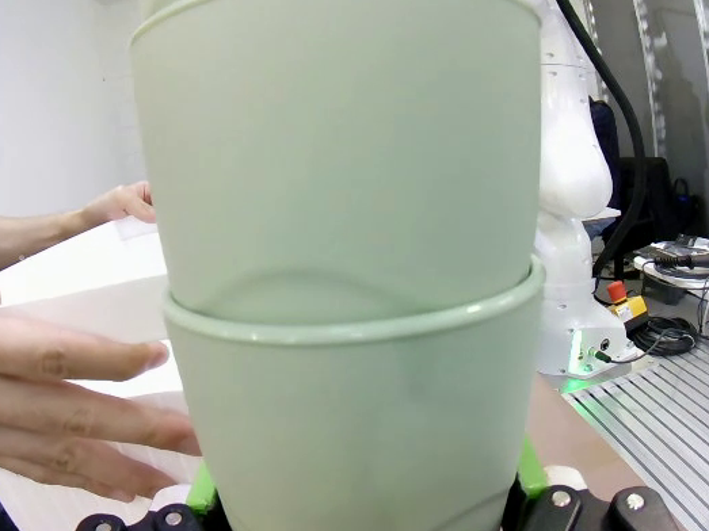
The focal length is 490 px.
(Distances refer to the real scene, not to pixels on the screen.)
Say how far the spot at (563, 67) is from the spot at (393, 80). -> Roughly 30.9in.
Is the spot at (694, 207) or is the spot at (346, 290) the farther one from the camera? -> The spot at (694, 207) is further.
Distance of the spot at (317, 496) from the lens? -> The camera is 3.1in from the spot at (317, 496).
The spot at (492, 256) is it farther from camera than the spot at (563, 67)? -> nope
